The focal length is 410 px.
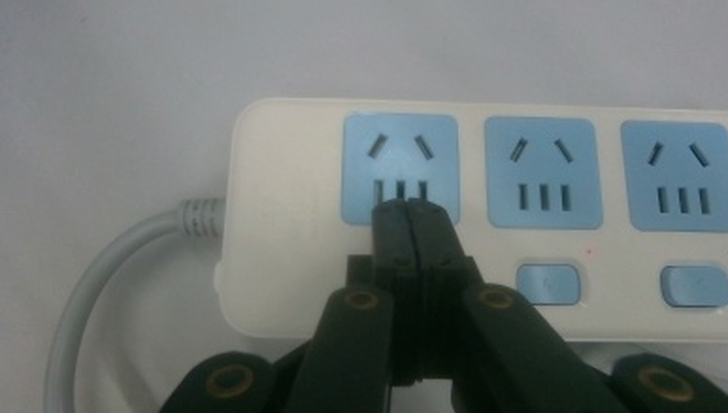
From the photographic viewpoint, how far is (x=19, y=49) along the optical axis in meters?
0.158

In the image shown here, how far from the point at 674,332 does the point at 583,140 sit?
60mm

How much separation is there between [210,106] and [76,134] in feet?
0.164

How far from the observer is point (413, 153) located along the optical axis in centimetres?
12.1

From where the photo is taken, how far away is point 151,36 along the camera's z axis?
0.160 metres

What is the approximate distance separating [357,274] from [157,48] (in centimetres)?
13.2

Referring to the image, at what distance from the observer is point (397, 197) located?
0.119 meters

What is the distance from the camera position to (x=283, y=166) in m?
0.120

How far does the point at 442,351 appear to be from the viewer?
3.11 inches

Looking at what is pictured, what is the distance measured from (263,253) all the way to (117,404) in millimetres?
76

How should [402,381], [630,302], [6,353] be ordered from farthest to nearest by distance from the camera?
[6,353] → [630,302] → [402,381]

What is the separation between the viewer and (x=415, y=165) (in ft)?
0.396

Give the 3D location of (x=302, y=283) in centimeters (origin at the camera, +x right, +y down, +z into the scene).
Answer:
(-1.7, 2.1, 11.4)

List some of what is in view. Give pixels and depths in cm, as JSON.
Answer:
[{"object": "power strip", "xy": [496, 225], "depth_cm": 11.7}]

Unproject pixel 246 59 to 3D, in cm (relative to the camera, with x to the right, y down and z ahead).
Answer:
(-4.6, -5.7, 15.9)

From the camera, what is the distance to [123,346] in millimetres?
138

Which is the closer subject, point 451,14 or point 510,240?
point 510,240

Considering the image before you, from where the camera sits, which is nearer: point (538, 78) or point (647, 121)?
point (647, 121)
